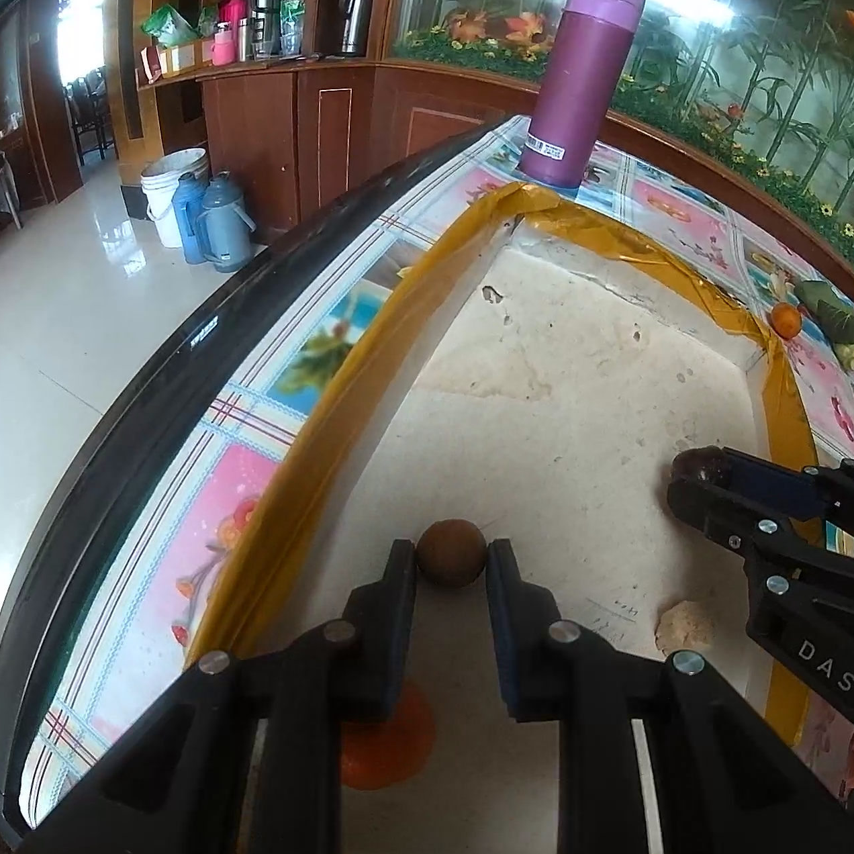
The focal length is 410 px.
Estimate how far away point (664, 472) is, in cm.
16.3
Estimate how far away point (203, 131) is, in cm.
116.5
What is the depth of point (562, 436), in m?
0.163
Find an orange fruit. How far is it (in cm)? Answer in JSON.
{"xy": [387, 742], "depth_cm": 7.9}
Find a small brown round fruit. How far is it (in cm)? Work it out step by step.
Pixel: (451, 554)
Edges: (451, 519), (451, 589)
Span in pixels = 589 - 519 = 70 px
True span ≈ 2.1 cm
Depth = focal length · true span / span in pixels = 410 · 2.1 / 70 = 12.3 cm
